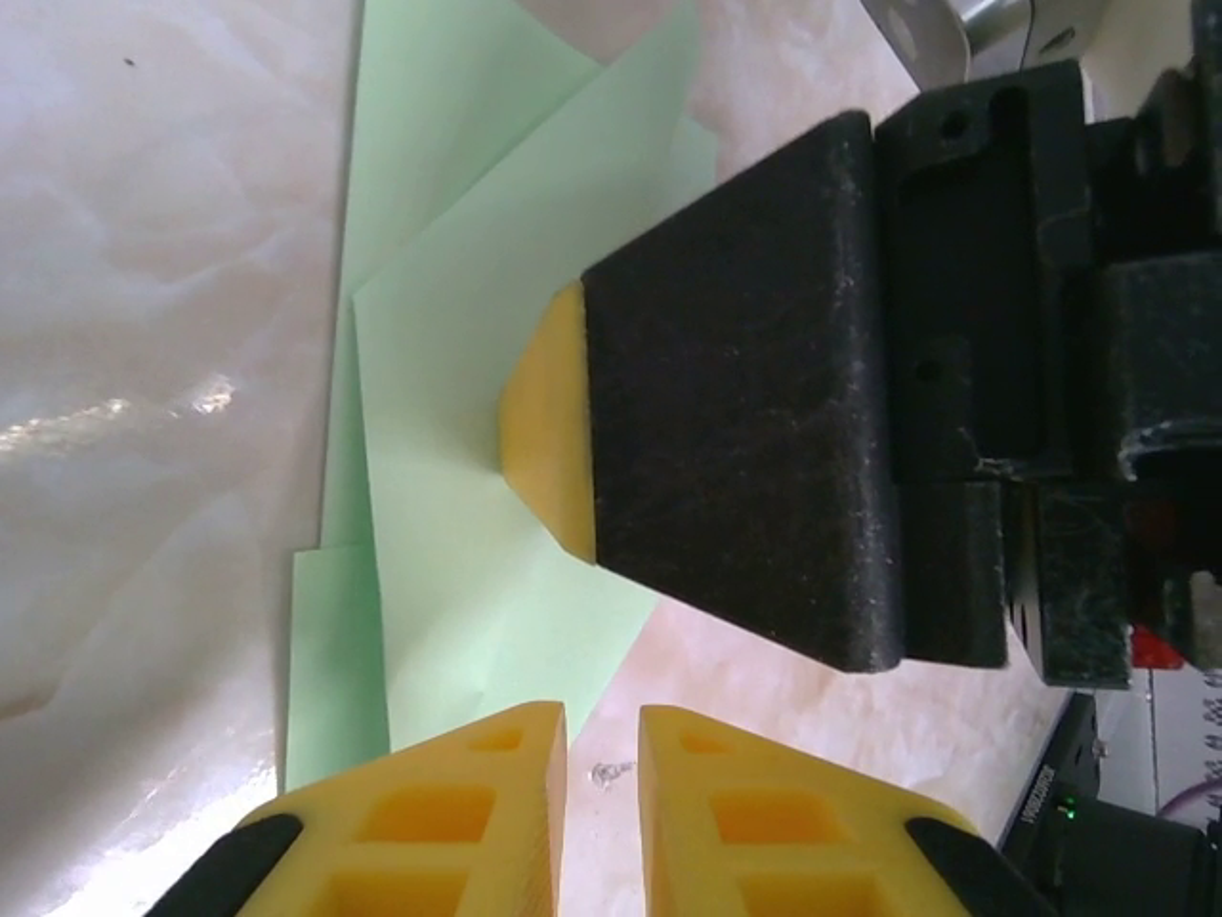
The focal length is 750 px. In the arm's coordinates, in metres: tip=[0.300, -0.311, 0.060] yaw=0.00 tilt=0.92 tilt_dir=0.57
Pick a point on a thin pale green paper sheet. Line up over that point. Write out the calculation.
Thin pale green paper sheet: pixel (499, 621)
Going straight down, the gripper lands at: (404, 670)
Offset right in the image ≈ 0.020 m
Offset up in the image ≈ 0.005 m
Image right, in the arm's axes = (cos(yaw), sin(yaw)) = (cos(0.00), sin(0.00)) = (1.000, 0.000)
Image up, in the arm's axes = (-sin(yaw), cos(yaw)) = (0.000, 1.000)
Move = offset right × image right + offset up × image up = 0.020 × (1.000, 0.000) + 0.005 × (0.000, 1.000) = (0.020, 0.005) m
Target = tip + move = (0.300, -0.311) + (0.020, 0.005) = (0.320, -0.306) m
Length of the move = √(0.020² + 0.005²) = 0.021 m
Already lined up (within 0.02 m)? 0.021 ≥ 0.02, so no
